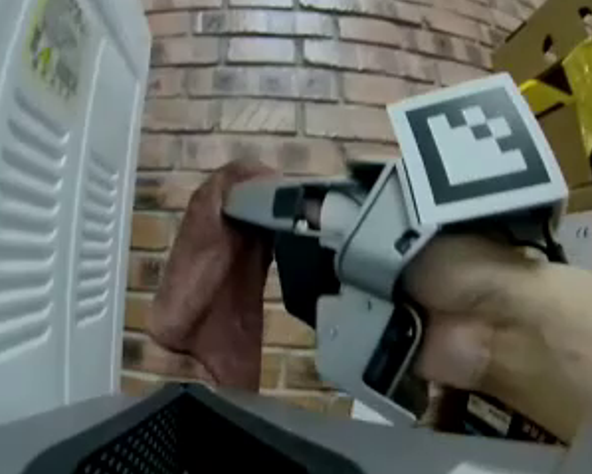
- What depth would a depth sensor at the camera report for the spot at pixel <297, 369> in cm? Number only.
= 42.4
- Quick one: depth of the spot at pixel <371, 320> in cm? Number only.
= 15.3
- The spot at pixel <333, 46> farther than the spot at pixel <70, 2> by in cm? Number only.
= 36.5
- What distance is there between the spot at pixel <309, 72> and the spot at pixel <70, 2> in cm? Number only.
= 40.0
- The spot at pixel <434, 377> and the spot at pixel <309, 72>: which of them is farther from the lens?
= spot at pixel <309, 72>
- Quick one: depth of the spot at pixel <452, 294> in cm? Number only.
= 14.1
